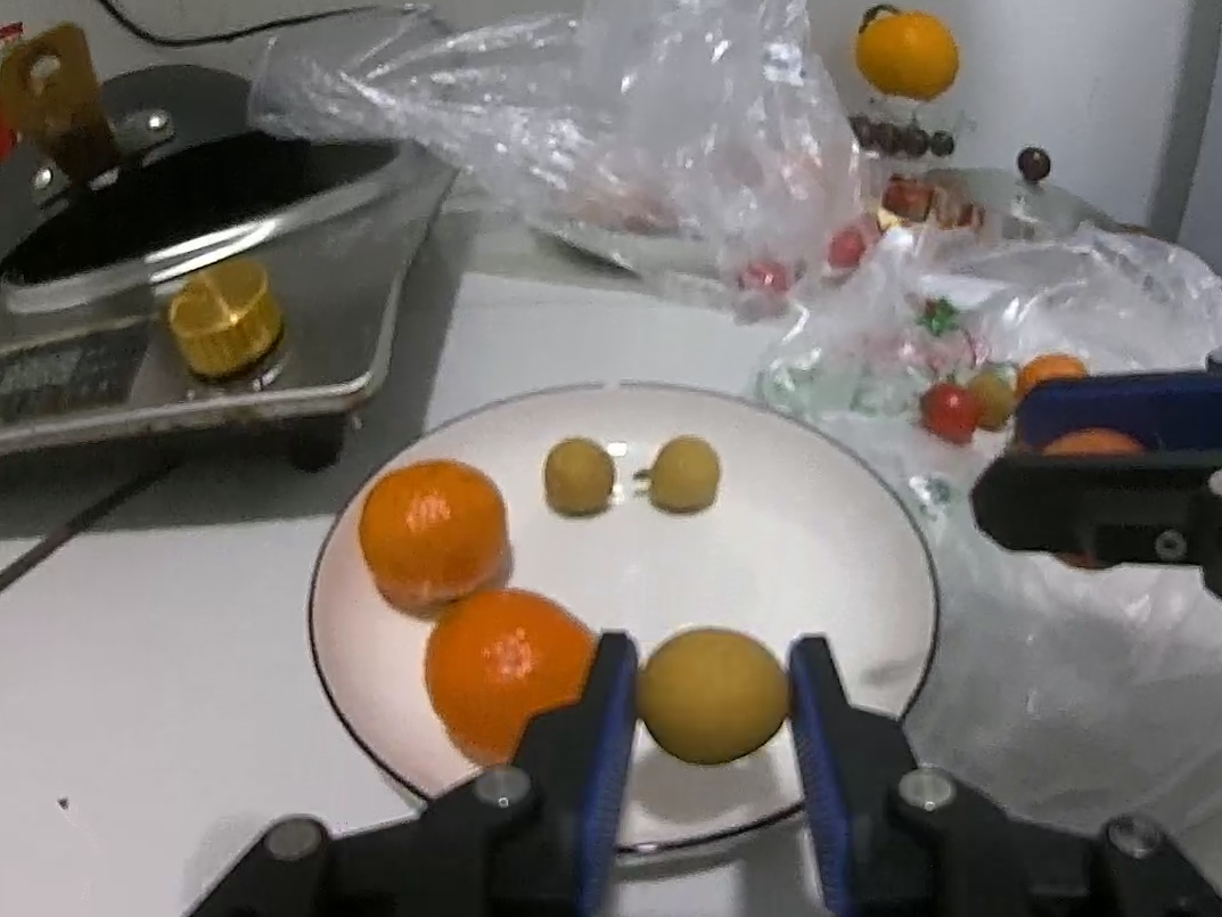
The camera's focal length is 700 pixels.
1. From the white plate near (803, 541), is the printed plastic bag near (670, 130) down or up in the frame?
Up.
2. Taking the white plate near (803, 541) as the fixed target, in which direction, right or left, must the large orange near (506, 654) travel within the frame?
Right.
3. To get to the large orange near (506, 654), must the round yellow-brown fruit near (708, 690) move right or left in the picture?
Left.
